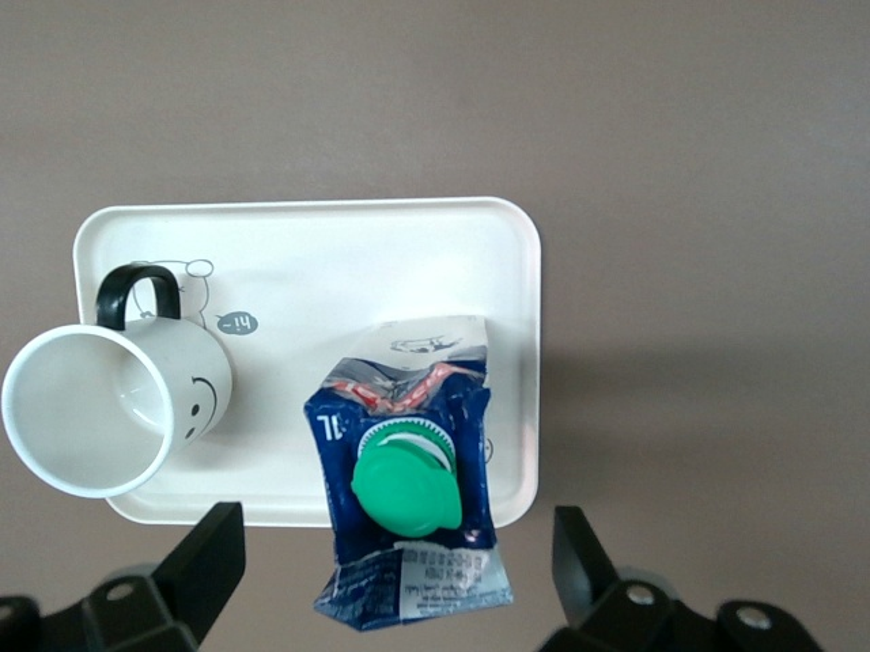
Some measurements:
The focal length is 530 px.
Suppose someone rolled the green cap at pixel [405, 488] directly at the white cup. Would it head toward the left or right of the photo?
left
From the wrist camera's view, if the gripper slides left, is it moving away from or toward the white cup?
toward
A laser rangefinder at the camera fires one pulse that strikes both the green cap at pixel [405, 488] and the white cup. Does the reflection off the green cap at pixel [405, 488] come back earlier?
yes
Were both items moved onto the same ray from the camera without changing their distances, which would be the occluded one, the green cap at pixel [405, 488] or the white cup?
the white cup
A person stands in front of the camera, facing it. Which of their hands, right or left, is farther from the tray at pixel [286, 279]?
left
